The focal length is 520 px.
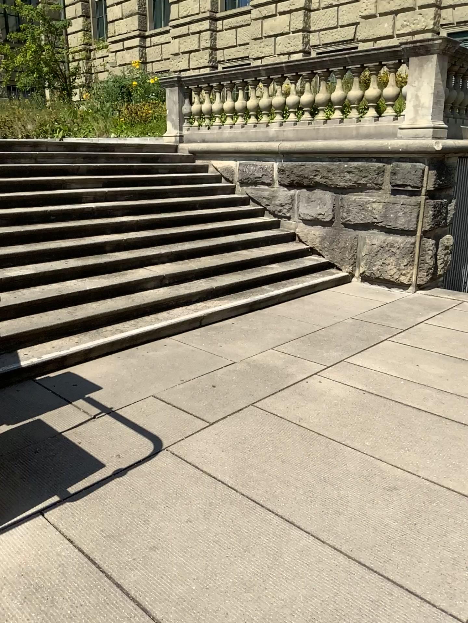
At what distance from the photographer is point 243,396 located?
3.56 meters

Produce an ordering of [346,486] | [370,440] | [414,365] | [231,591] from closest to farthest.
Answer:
[231,591]
[346,486]
[370,440]
[414,365]

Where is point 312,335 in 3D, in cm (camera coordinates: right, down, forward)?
(73, 29, 478)

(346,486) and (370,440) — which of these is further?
(370,440)

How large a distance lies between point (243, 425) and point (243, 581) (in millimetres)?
1222

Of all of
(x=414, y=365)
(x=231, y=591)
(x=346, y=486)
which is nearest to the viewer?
(x=231, y=591)

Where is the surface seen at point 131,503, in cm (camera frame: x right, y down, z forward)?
(-48, 93, 243)

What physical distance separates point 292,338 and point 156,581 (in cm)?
296

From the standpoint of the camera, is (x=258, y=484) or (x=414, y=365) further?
(x=414, y=365)

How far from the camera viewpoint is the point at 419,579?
2020 millimetres

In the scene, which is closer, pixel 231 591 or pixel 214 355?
pixel 231 591

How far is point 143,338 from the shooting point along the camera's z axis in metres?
4.71

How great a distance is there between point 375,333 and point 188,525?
3.00 metres

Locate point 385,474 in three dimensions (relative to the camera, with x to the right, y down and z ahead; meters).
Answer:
(0.78, 0.88, 2.67)

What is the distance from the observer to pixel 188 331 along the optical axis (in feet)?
16.1

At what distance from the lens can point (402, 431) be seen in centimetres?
312

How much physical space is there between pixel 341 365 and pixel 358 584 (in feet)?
7.30

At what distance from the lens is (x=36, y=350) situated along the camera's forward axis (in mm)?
4207

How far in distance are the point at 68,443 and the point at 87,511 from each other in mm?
660

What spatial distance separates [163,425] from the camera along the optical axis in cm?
316

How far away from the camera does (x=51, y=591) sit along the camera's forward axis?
1.94 metres

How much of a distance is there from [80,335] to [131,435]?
1690mm

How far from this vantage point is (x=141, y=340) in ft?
15.3
